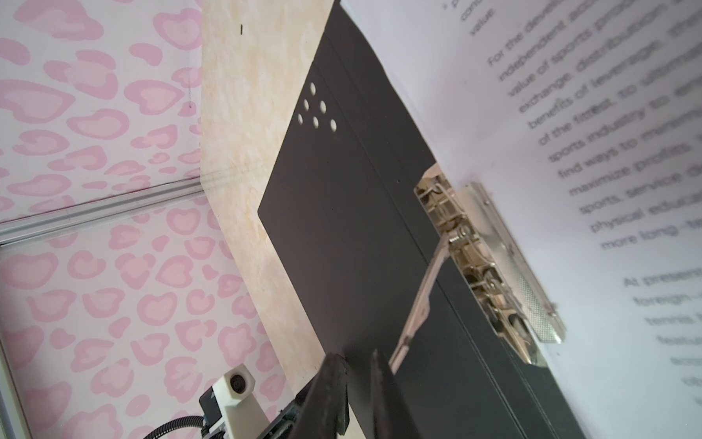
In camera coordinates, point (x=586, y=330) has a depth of 10.1 centimeters.
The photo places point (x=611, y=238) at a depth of 8.7 centimeters.
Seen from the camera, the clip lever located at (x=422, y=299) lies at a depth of 16.7 centimeters.
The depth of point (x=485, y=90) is 10.2 centimeters.
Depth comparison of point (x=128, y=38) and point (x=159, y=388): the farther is point (x=159, y=388).
